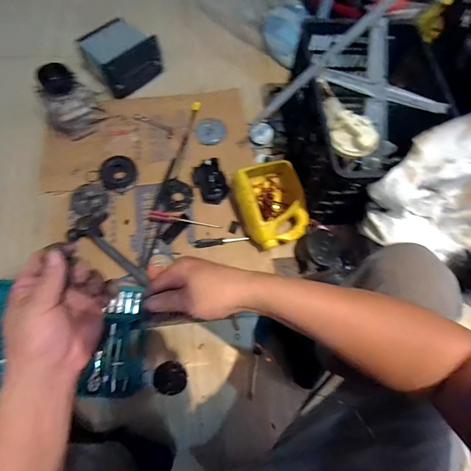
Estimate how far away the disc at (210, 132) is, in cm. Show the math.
Edge pixels: (194, 132), (227, 132)
Physical size ~ 10.5 cm
Apparent size = 227 - 194 = 33 px
Focal length ~ 310 px
Distance from the camera = focal length * physical size / apparent size = 310 * 10.5 / 33 = 98.6 cm
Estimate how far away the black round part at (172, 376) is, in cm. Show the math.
Edge pixels: (170, 360), (170, 396)
Physical size ~ 8.5 cm
Apparent size = 396 - 360 = 36 px
Distance from the camera = focal length * physical size / apparent size = 310 * 8.5 / 36 = 73.2 cm
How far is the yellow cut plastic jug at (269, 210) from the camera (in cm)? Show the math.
Edge pixels: (260, 163), (286, 243)
Physical size ~ 23.0 cm
Apparent size = sqrt((286 - 260)**2 + (243 - 163)**2) = 84 px
Distance from the camera = focal length * physical size / apparent size = 310 * 23.0 / 84 = 84.9 cm
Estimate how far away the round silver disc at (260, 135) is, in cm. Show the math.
Edge pixels: (248, 134), (274, 134)
Physical size ~ 8.1 cm
Apparent size = 274 - 248 = 26 px
Distance from the camera = focal length * physical size / apparent size = 310 * 8.1 / 26 = 96.6 cm
